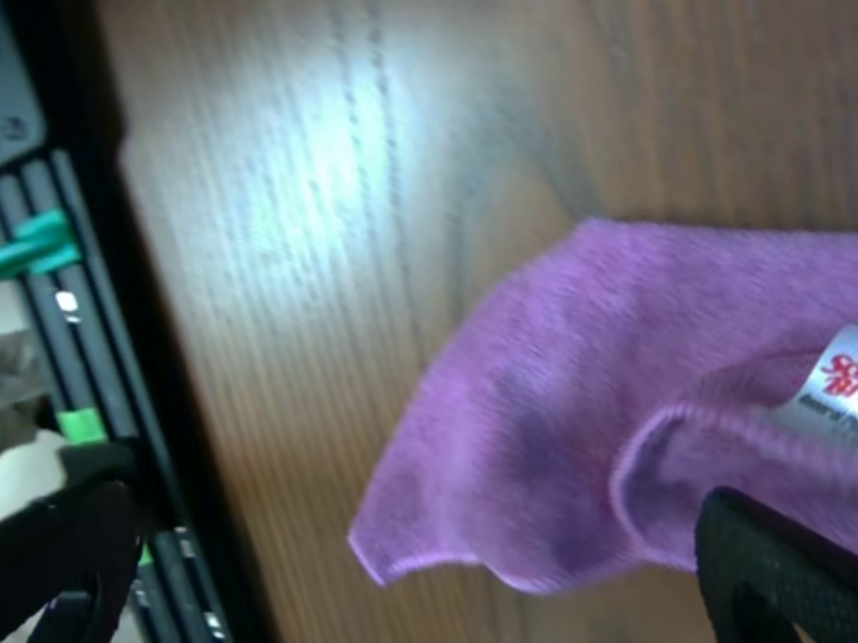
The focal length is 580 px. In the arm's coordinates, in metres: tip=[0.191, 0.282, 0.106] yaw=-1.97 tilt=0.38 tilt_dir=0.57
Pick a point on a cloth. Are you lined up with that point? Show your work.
Cloth: pixel (583, 420)
Spot straight below the gripper: (512, 356)
Gap right in the picture ≈ 0.025 m
Gap up in the picture ≈ -0.021 m
Picture right, in the arm's axes = (cos(yaw), sin(yaw)) = (cos(-1.97), sin(-1.97)) = (-0.389, -0.921)
Picture up, in the arm's axes = (-sin(yaw), cos(yaw)) = (0.921, -0.389)
Move = gap right × picture right + gap up × picture up = 0.025 × (-0.389, -0.921) + (-0.021) × (0.921, -0.389) = (-0.029, -0.015) m
Target = tip + move = (0.191, 0.282) + (-0.029, -0.015) = (0.162, 0.267) m
Length of the move = √((-0.029)² + (-0.015)²) = 0.033 m
Lined up (within 0.02 m)? 0.033 ≥ 0.02, so no
